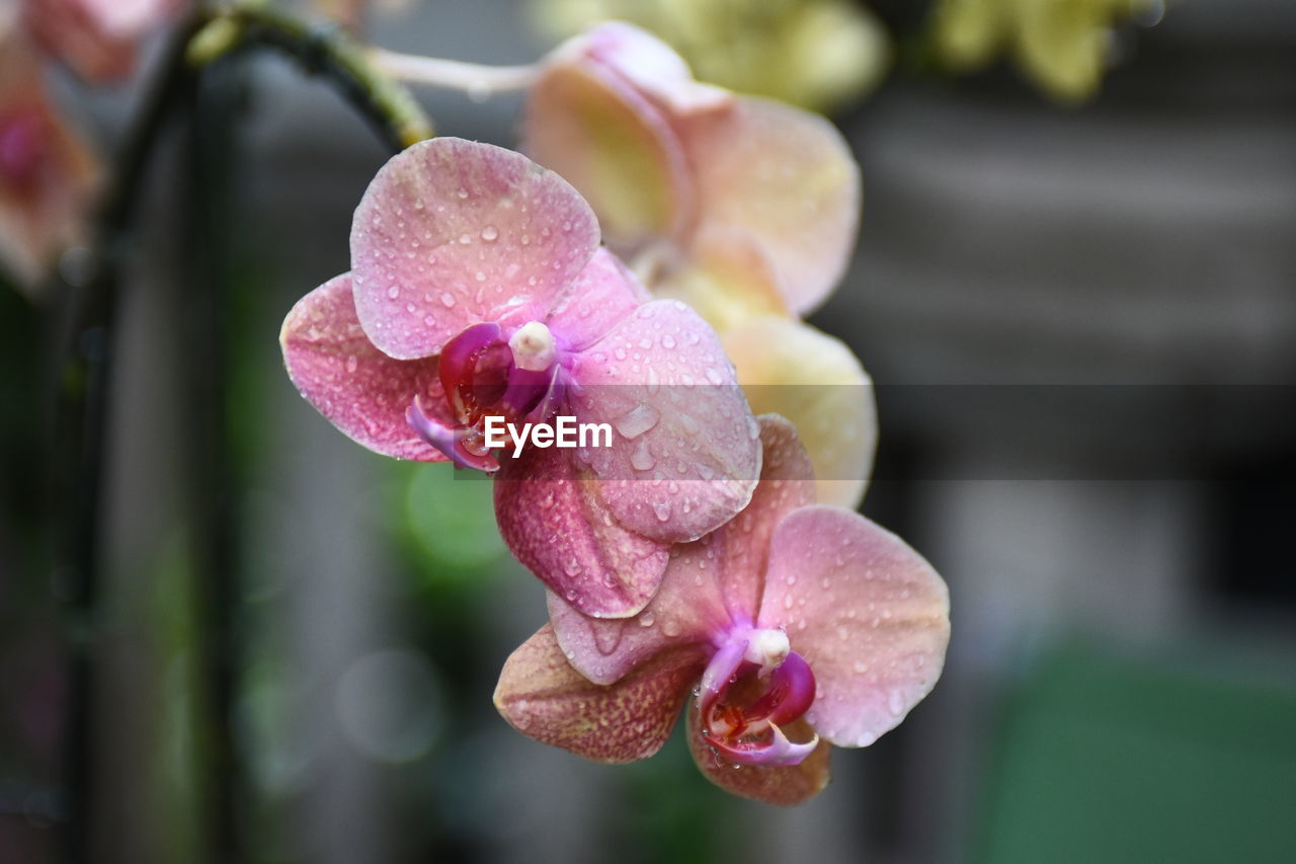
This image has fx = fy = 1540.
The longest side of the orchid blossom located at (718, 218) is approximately 0.09 m.
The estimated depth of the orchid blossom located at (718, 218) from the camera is 0.29 m.
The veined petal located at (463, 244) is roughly 0.04 m across.
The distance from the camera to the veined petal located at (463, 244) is 0.23 m.
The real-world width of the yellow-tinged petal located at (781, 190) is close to 0.04 m.
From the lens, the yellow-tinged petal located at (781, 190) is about 0.29 m away.
